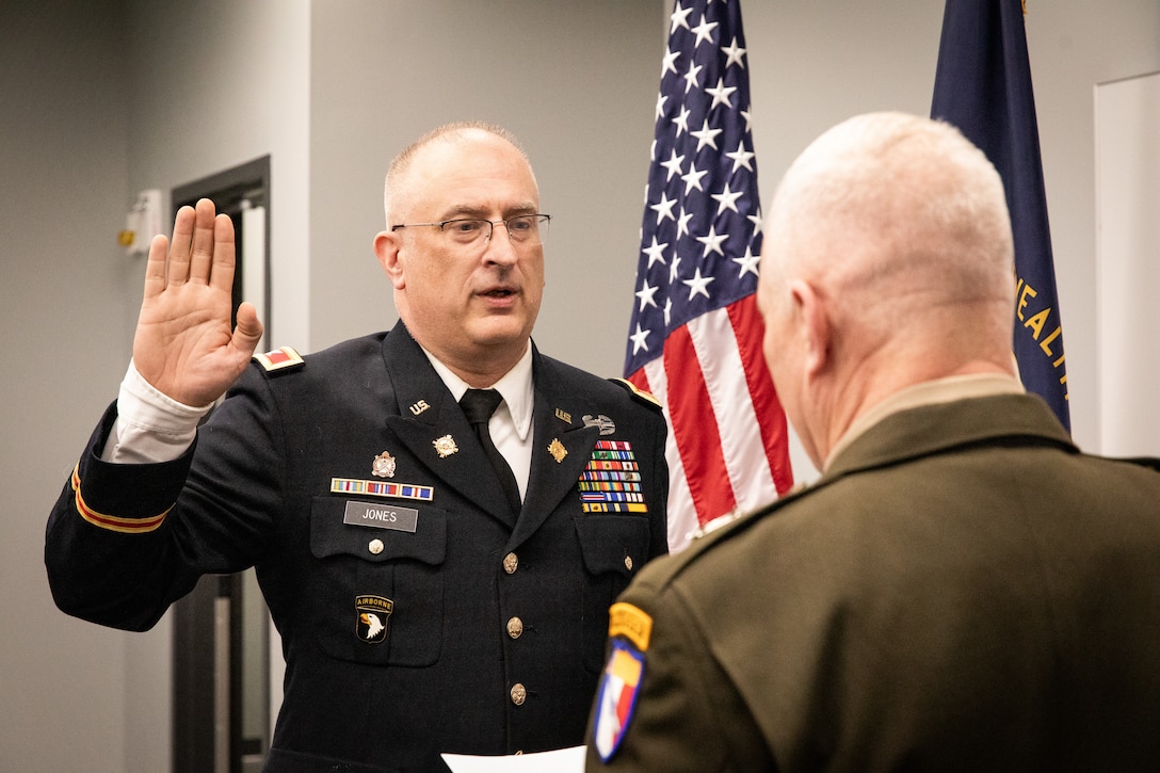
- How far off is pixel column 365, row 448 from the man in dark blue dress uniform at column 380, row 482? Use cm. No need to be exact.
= 4
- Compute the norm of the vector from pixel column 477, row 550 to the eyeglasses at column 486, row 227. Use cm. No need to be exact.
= 37
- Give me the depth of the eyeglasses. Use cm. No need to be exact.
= 192
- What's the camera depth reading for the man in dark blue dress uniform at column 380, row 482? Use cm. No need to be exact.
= 182
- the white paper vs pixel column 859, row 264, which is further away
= white paper
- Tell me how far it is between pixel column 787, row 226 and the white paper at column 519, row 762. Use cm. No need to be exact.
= 56
